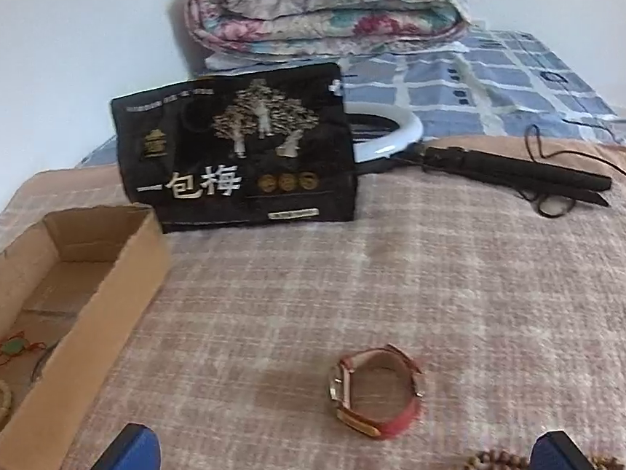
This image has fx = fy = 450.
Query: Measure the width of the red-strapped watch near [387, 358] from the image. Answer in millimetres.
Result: 55 millimetres
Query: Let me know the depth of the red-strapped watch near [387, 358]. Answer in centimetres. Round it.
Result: 28 centimetres
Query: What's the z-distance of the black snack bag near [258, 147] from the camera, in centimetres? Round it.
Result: 40 centimetres
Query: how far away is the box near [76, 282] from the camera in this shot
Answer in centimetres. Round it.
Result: 40 centimetres
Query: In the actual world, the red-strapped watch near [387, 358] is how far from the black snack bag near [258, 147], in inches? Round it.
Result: 9 inches
